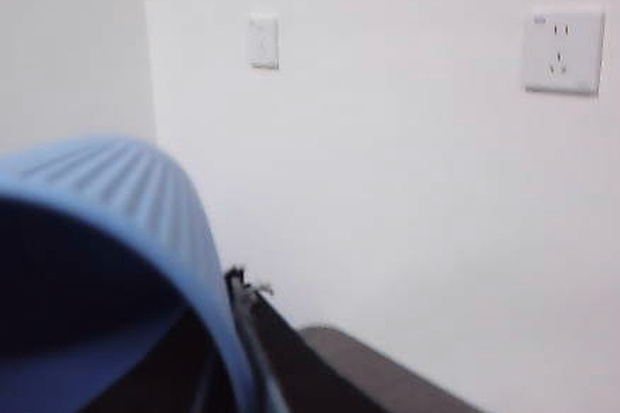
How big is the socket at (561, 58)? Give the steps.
Physical size ≈ 8.7 cm
Opposite edges: (560, 94), (564, 11)
Size in the image = sqrt((564 - 560)^2 + (94 - 11)^2) = 83 px
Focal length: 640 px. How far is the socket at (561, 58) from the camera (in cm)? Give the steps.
Depth = focal length * physical size / size in the image = 640 * 8.7 / 83 = 67.1 cm
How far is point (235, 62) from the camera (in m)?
1.116
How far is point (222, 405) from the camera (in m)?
0.103
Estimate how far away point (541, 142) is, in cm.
72.9
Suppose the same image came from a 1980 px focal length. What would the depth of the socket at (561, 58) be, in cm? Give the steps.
Depth = focal length * physical size / size in the image = 1980 * 8.7 / 83 = 207.5 cm
